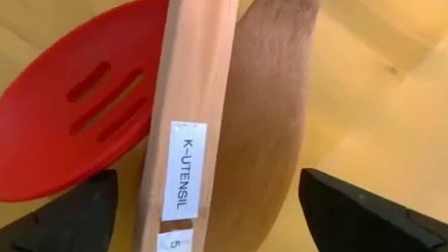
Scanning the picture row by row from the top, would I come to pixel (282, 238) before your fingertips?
no
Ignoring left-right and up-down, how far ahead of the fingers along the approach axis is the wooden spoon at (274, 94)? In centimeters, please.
2.1 centimeters
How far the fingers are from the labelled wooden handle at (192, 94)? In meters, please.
0.032 meters
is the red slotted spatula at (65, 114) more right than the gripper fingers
no
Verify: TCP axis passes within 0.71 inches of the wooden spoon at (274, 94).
no
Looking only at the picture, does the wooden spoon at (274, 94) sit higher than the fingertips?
yes
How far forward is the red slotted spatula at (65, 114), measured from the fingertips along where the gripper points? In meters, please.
0.016 meters
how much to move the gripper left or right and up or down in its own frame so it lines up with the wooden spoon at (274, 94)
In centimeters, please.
2.3 centimeters to the right, then 2.4 centimeters up
